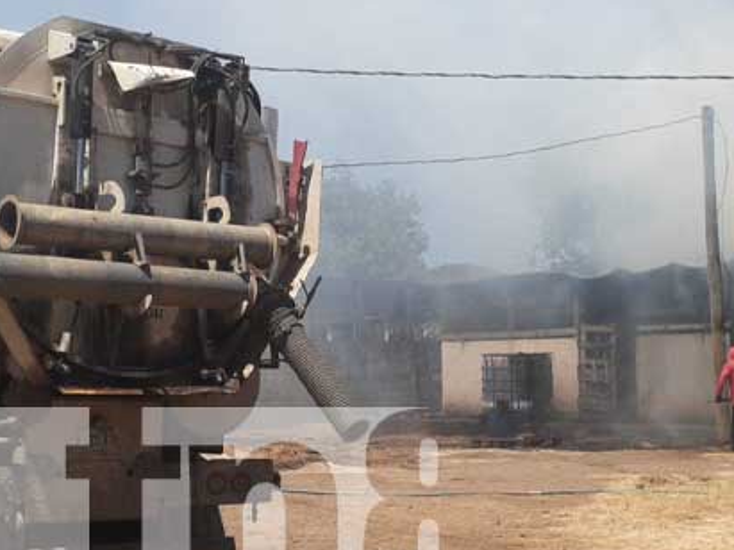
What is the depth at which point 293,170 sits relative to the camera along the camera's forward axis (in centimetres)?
807

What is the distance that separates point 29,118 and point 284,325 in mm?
1894

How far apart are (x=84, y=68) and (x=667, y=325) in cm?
2122

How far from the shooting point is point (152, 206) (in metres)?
7.52

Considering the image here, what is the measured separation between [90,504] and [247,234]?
1802 mm

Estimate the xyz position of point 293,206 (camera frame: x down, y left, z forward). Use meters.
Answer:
(-0.44, 0.47, 8.04)

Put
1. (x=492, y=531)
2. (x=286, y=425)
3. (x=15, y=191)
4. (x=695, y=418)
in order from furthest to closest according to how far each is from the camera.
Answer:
(x=695, y=418) → (x=286, y=425) → (x=492, y=531) → (x=15, y=191)

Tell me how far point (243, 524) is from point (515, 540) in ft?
8.03

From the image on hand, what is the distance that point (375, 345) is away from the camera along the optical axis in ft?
104

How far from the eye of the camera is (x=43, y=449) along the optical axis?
281 inches

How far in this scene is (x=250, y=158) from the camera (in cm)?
793

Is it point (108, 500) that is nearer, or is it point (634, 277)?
point (108, 500)

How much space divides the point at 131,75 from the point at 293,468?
11.0 metres

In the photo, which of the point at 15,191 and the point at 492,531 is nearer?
the point at 15,191

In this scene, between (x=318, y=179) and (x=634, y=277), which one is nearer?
(x=318, y=179)

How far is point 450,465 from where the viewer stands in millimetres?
18486

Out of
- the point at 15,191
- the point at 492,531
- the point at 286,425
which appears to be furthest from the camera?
the point at 286,425

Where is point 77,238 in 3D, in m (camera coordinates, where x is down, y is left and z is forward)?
(-0.19, 1.53, 6.64)

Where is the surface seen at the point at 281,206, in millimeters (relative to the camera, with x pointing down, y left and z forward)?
(-439, 548, 7996)

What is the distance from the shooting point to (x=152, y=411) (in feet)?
24.4

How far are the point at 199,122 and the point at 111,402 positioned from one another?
1815 millimetres

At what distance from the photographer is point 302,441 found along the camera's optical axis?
66.2ft

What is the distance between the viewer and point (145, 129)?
7569 millimetres
